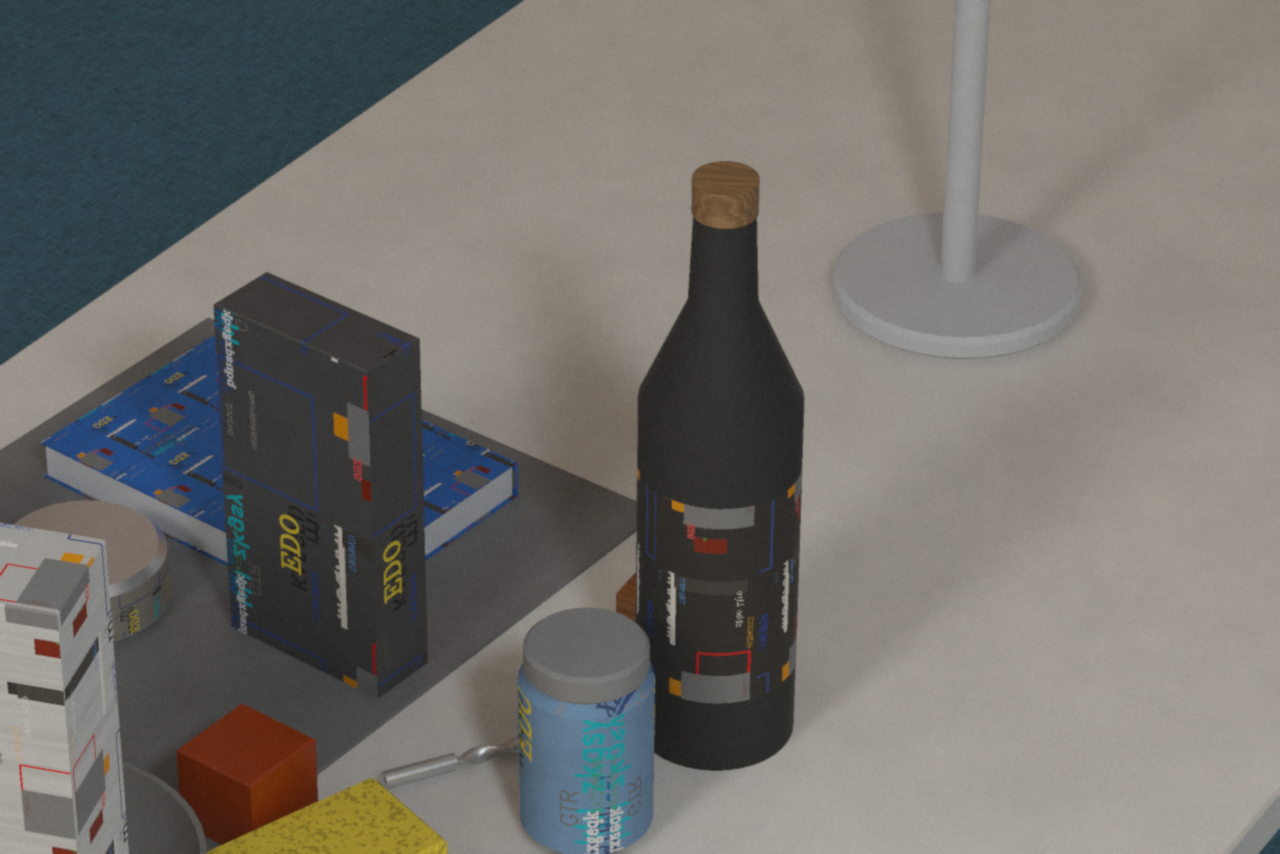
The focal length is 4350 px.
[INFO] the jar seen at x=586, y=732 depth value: 1.9 m
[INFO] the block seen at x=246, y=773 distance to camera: 2.0 m
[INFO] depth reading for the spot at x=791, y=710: 2.1 m
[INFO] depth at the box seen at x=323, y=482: 2.0 m
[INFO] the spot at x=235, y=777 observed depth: 2.0 m
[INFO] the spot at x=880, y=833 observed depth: 2.0 m
